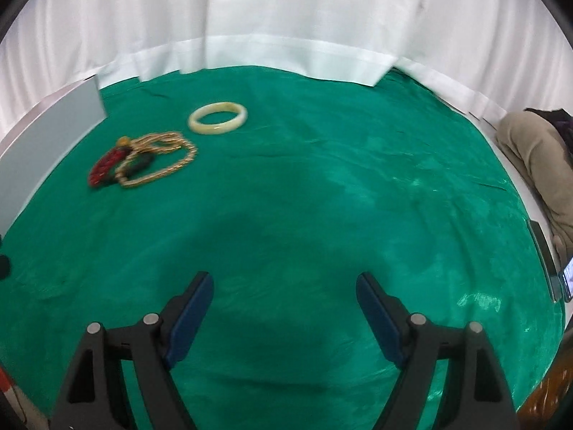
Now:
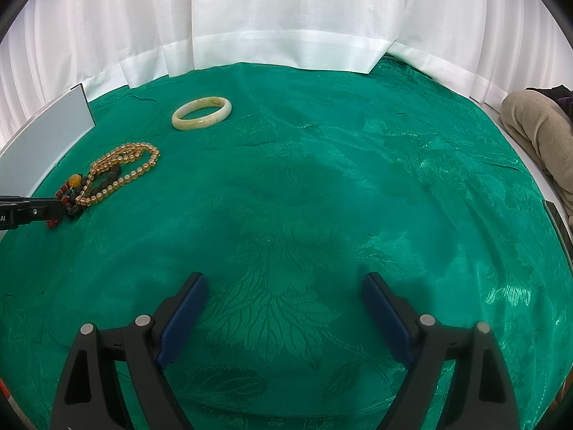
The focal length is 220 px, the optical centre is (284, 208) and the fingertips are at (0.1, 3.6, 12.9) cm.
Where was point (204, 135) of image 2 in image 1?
[221, 141]
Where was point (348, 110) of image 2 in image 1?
[353, 127]
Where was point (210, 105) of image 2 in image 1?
[225, 110]
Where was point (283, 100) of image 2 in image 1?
[295, 111]
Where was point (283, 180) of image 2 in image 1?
[295, 192]
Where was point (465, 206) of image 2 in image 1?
[448, 222]
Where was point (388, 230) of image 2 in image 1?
[379, 240]
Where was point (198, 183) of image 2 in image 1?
[221, 190]
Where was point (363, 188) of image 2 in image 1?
[361, 202]
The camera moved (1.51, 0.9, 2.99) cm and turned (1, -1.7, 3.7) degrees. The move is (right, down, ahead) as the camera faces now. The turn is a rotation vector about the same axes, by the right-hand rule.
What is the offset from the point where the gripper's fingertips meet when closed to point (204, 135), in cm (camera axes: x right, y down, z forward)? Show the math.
Same point in image 1: (221, 141)
Lens distortion: too large to triangulate
Depth by eye ≈ 21.2 cm
Right of the camera ≈ -8.5 cm
Down from the camera ≈ -7.7 cm
From the fingertips = (right, down, depth) − fingertips = (-8.5, -7.7, 21.2) − (0.1, 3.6, 12.9) = (-8.6, -11.3, 8.3) cm
If I closed now, would that point be between the fingertips? no
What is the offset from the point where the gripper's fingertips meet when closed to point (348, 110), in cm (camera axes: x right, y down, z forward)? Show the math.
Same point in image 1: (353, 127)
Lens distortion: too large to triangulate
Depth by eye ≈ 25.1 cm
Right of the camera ≈ 8.1 cm
Down from the camera ≈ -12.4 cm
From the fingertips = (right, down, depth) − fingertips = (8.1, -12.4, 25.1) − (0.1, 3.6, 12.9) = (8.0, -16.0, 12.2) cm
If I closed now, would that point be between the fingertips? no
